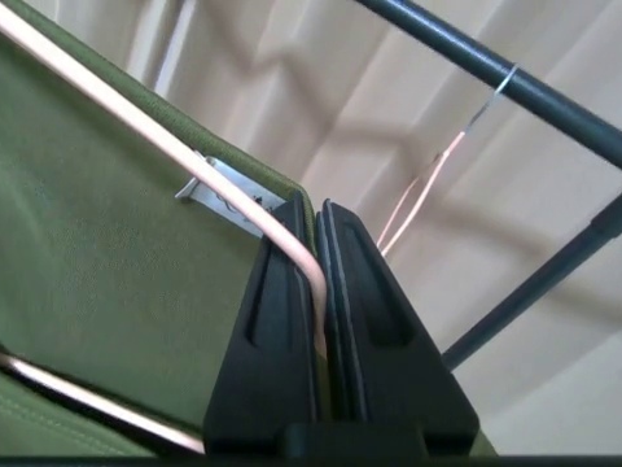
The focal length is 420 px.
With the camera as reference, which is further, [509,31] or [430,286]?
[430,286]

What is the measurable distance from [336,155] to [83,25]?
0.388 meters

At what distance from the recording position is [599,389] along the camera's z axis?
0.642m

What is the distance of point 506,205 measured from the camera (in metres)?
0.542

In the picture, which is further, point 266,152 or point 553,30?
point 266,152

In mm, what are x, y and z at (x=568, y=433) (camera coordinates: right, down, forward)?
(410, 321, 702)

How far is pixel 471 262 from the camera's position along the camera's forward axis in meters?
0.597

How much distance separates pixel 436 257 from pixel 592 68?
281 mm

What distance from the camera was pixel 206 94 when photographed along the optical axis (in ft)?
1.926

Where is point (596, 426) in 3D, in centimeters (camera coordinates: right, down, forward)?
(43.7, 29.6, 67.8)

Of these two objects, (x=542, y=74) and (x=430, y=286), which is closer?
(x=542, y=74)

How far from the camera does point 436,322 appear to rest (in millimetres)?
663

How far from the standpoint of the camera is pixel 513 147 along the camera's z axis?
0.504 metres

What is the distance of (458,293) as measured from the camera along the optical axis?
62.6 cm

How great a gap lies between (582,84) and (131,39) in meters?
0.561

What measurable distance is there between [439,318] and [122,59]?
0.607 metres

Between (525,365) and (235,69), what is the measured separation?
23.68 inches

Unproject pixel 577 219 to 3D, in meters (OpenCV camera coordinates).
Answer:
(0.316, -0.016, 0.526)

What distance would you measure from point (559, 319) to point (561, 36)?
367mm

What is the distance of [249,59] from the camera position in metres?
0.545

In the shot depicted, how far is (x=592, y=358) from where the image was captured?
621 millimetres
